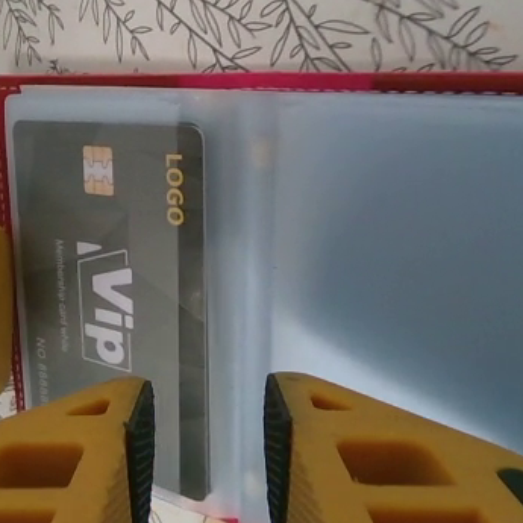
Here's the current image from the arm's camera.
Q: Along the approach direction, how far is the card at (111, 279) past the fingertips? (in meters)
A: 0.047
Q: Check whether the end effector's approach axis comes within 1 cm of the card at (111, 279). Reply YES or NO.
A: NO
